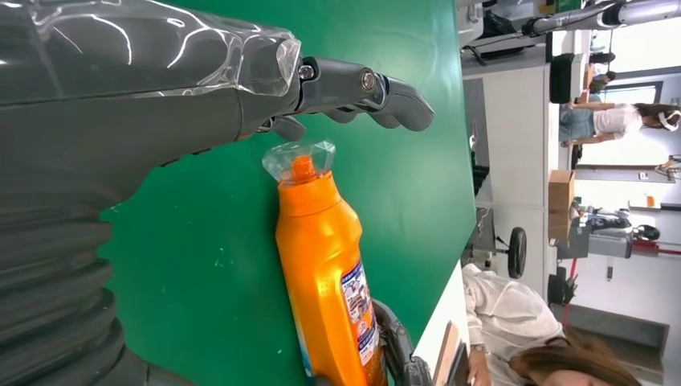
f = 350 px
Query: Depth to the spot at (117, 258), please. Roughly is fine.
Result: about 20 cm
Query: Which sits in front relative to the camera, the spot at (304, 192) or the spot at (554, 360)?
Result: the spot at (304, 192)
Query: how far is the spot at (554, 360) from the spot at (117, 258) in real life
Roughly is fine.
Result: about 110 cm
